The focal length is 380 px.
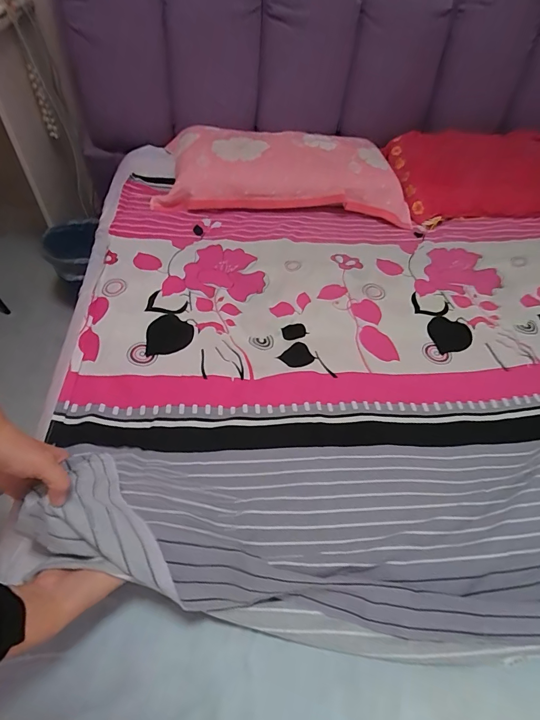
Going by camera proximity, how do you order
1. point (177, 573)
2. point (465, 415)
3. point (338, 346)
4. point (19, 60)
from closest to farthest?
point (177, 573), point (465, 415), point (338, 346), point (19, 60)

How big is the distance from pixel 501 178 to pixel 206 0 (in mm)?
900

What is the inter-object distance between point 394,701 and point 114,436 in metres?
0.507

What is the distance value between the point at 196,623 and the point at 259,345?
484 mm

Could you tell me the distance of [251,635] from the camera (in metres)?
0.474

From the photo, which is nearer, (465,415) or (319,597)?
(319,597)

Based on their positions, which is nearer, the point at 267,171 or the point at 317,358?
the point at 317,358

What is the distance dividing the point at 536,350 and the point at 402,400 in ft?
1.141

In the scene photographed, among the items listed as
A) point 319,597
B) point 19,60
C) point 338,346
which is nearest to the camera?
point 319,597

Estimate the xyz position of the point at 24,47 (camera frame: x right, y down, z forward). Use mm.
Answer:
(-692, -882, 1084)

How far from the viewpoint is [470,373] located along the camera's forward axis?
0.769 m

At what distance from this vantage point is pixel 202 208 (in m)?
1.017

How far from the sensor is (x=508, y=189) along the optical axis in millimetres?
1082

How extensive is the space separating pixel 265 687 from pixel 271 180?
102.6 centimetres

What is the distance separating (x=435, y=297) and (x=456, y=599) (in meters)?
0.636

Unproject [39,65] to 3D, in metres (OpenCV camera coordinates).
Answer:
(-0.696, -0.890, 1.160)

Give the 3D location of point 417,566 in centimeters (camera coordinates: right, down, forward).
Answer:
(20.2, 28.3, 52.7)

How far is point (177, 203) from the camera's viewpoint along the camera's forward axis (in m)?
1.019

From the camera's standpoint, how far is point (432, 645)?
1.544ft

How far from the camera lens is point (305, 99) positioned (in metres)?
1.091

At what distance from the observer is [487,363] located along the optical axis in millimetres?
786

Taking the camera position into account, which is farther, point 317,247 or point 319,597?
point 317,247

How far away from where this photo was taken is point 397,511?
0.580m
